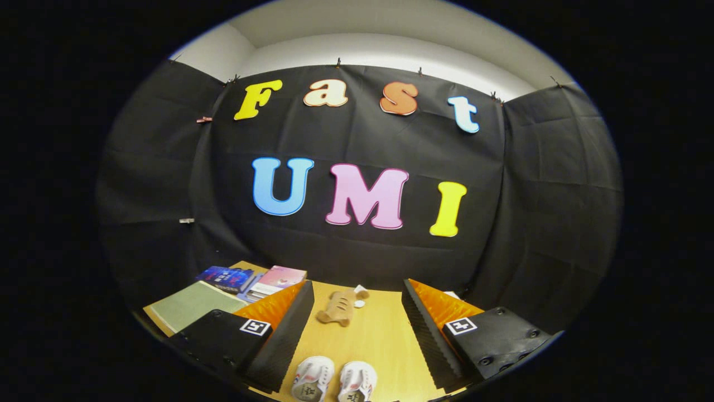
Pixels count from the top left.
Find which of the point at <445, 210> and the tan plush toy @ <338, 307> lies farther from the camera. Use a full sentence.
Of the pair the point at <445, 210> and the tan plush toy @ <338, 307>, the one farther out is the point at <445, 210>.
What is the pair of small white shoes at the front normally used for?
Wearing on the feet
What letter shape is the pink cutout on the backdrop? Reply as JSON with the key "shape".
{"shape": "letter M"}
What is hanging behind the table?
A black cloth backdrop with large colourful letters on it hangs behind the table.
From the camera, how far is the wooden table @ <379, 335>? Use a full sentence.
Relative to the camera, the wooden table @ <379, 335> sits at a depth of 0.442m.
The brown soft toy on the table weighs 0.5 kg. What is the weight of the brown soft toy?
0.5 kg
